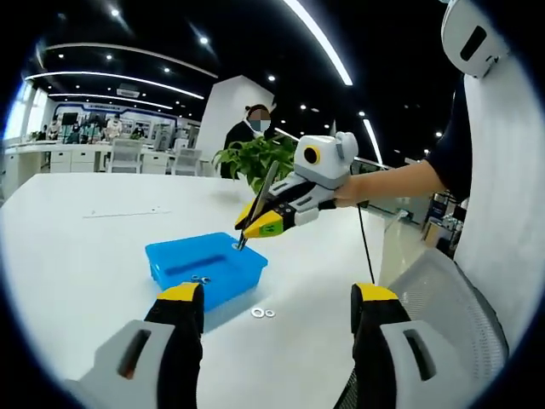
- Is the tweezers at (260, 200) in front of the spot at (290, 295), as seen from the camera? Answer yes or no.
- Yes.
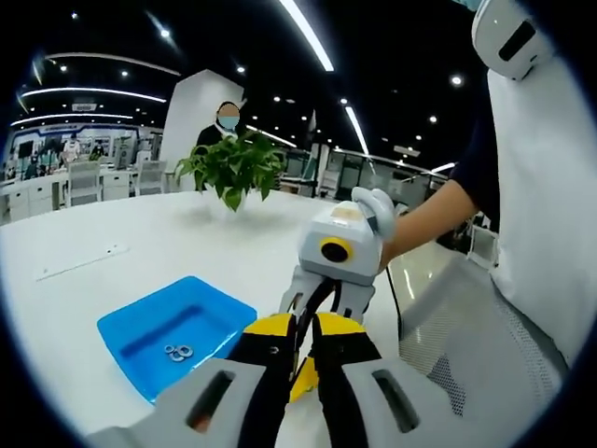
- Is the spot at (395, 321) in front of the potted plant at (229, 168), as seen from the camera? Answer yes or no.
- Yes.
